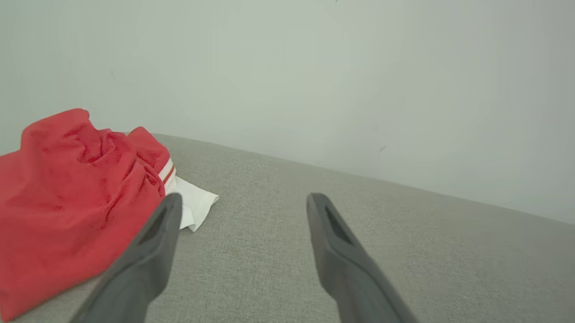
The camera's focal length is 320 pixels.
- spatial distance pixel (549, 95) to pixel (321, 54) (m): 0.424
- pixel (239, 82) depth from viewpoint (m): 0.614
- pixel (174, 78) depth estimate (m): 0.608
- camera depth of pixel (316, 40) (m): 0.586
- Distance (pixel (316, 40), pixel (239, 82)) (m): 0.158
